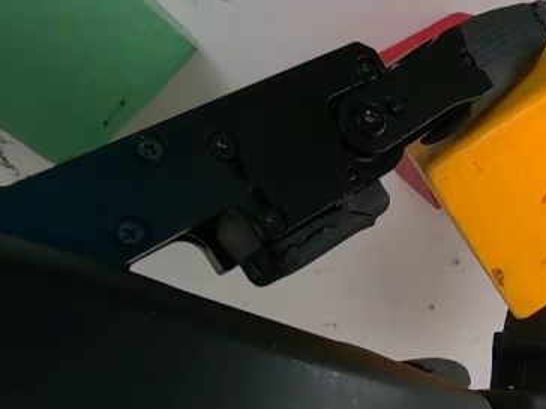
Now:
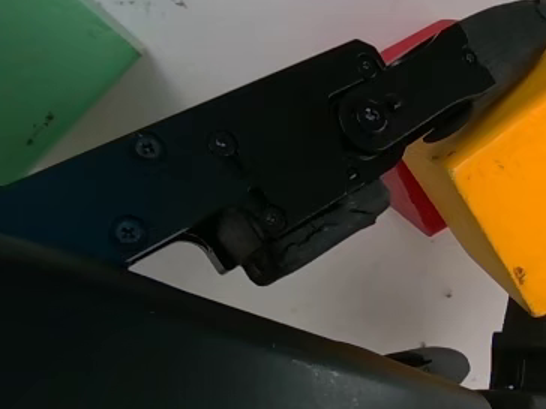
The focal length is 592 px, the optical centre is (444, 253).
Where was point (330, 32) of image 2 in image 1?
[353, 25]
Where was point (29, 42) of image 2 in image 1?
[106, 40]
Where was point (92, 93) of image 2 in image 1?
[155, 83]
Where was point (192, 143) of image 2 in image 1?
on the gripper
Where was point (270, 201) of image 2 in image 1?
on the gripper
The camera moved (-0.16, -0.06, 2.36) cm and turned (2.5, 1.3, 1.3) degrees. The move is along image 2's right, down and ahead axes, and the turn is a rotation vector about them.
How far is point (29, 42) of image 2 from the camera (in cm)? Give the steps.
Same point in image 1: (106, 40)
Lens distortion: too large to triangulate
Depth ≈ 12.1 cm
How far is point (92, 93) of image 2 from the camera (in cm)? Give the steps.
Same point in image 1: (155, 83)
Lens distortion: small
With the camera's turn undone = (155, 83) rotated by (-2.5, -1.3, -1.3) degrees = (138, 116)
Parallax in x = 138 − 92 = 46 px
Pixels from centre = 138 − 444 = -306 px
Depth = (focal length × move right − pixels from centre × move ahead) / parallax = (592 × (-0.16) − (-306) × 2.36) / 46 = (-94.72 − (-722.16)) / 46 = 627.44 / 46 = 13.6 cm
